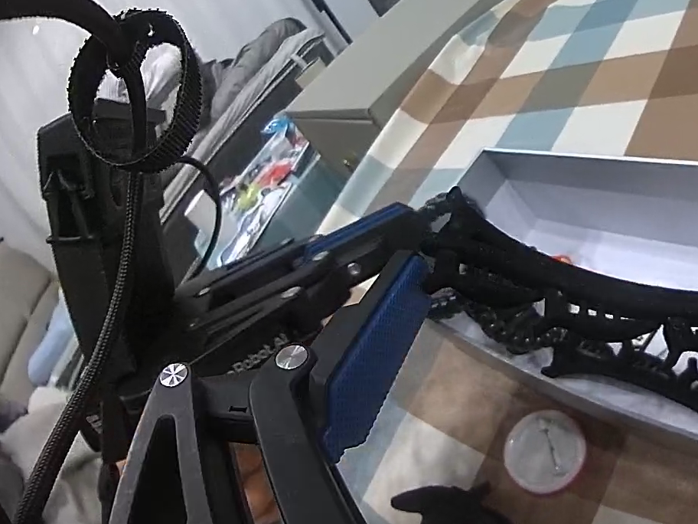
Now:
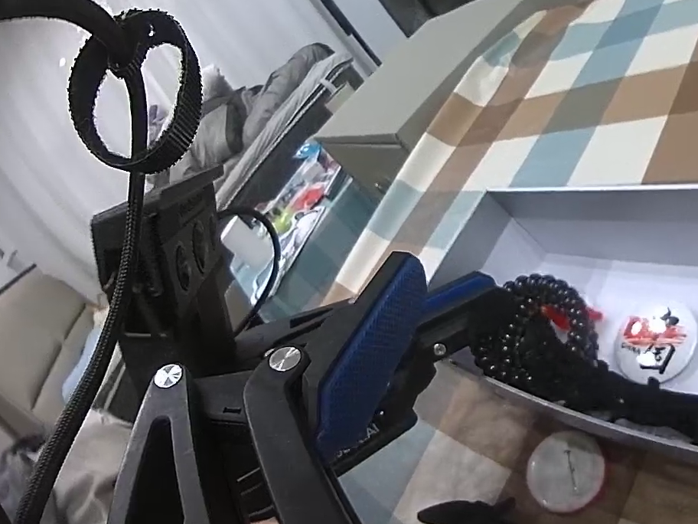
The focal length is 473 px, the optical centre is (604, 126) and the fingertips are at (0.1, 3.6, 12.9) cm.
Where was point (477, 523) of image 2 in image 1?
[453, 509]
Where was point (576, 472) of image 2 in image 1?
[556, 451]
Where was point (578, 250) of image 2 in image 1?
[570, 219]
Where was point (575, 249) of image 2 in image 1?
[568, 218]
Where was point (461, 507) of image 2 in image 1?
[437, 492]
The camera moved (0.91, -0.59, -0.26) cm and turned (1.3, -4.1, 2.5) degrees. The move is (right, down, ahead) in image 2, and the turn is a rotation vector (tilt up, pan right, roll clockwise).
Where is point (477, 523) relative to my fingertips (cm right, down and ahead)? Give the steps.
In image 1: (453, 509)
Lens distortion: too large to triangulate
Estimated depth ≈ 13.8 cm
Right of the camera ≈ -5.3 cm
Down from the camera ≈ 16.3 cm
From the fingertips = (right, down, depth) - fingertips = (-5.3, 16.3, 13.8) - (0.1, 3.6, 12.9) = (-5.4, 12.7, 0.9) cm
Would the fingertips close on that exact spot? no
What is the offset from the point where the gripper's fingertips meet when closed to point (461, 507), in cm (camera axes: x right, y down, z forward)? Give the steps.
In image 1: (437, 492)
Lens distortion: large, but it has little effect on this depth
Without the rotation = (437, 492) rotated by (-1.3, 4.1, -2.5) degrees = (488, 508)
Shift in x = 488 - 461 = 27 px
Pixels from centre = 488 - 604 = -116 px
Depth = (focal length × move right - pixels from centre × move ahead) / shift = (473 × 0.91 - (-116) × (-0.26)) / 27 = (430.43 - 30.16) / 27 = 400.27 / 27 = 14.8 cm
Right of the camera ≈ -6.2 cm
Down from the camera ≈ 16.5 cm
From the fingertips = (right, down, depth) - fingertips = (-6.2, 16.5, 14.8) - (0.1, 3.6, 12.9) = (-6.3, 12.9, 1.9) cm
Would the fingertips close on that exact spot? no
